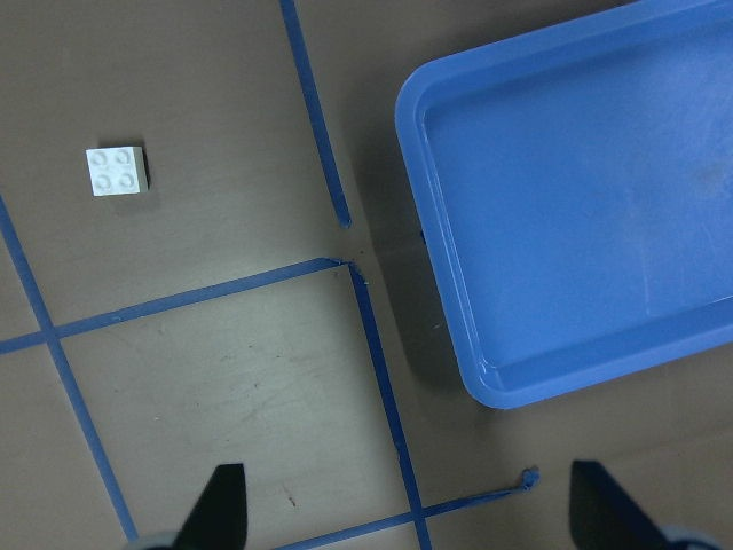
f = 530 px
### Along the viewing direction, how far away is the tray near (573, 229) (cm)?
Approximately 42.1 cm.

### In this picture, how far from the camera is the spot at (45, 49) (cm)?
It's about 36.5 cm away.

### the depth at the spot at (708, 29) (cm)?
Around 39.4 cm.

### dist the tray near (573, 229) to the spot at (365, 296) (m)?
Best guess: 0.173 m.

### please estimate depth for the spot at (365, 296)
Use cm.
About 42.1 cm.

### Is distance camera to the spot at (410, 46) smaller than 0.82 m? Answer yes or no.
yes

